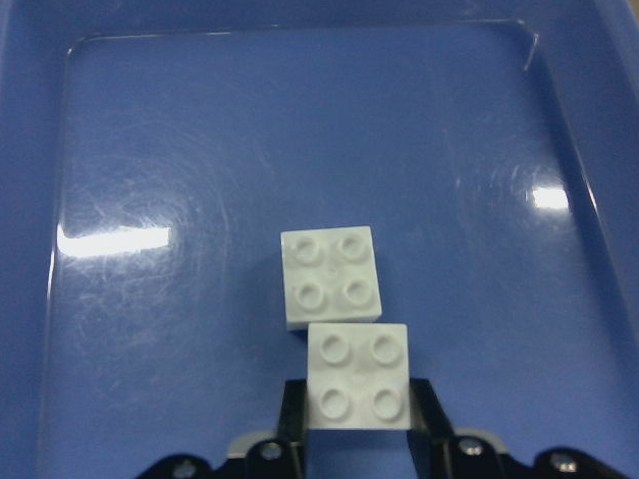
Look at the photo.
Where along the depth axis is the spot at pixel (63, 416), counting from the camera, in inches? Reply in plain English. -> 6.3 in.
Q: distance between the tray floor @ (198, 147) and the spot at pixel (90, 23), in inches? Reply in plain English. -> The distance is about 2.9 in.
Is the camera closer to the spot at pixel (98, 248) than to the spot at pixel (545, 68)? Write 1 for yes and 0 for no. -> 1
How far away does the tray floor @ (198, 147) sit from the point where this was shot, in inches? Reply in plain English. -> Looks like 7.7 in.
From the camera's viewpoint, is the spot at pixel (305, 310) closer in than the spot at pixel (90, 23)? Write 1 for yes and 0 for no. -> 1
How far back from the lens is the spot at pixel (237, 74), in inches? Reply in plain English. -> Estimated at 8.2 in.
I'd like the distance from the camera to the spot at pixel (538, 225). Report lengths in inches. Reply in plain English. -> Its depth is about 7.6 in.
